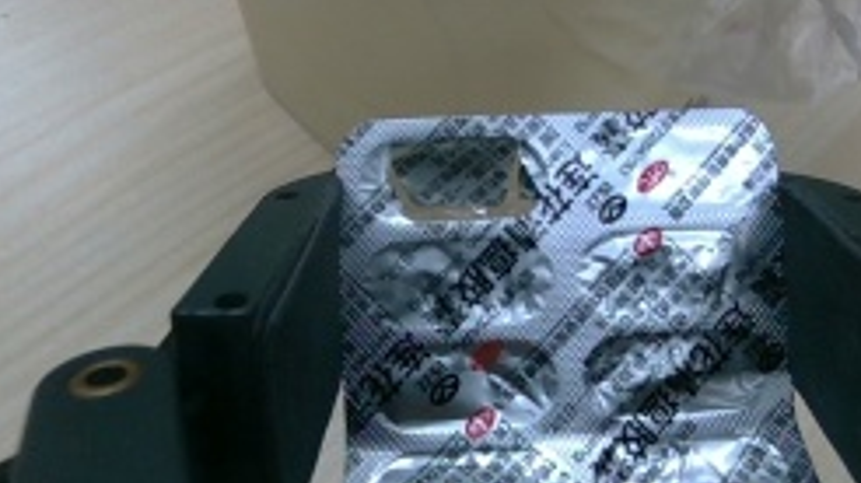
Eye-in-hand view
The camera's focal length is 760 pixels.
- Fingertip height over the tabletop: 4.2 inches.
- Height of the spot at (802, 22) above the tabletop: 3.6 inches.
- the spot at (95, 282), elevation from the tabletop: 0.0 inches.
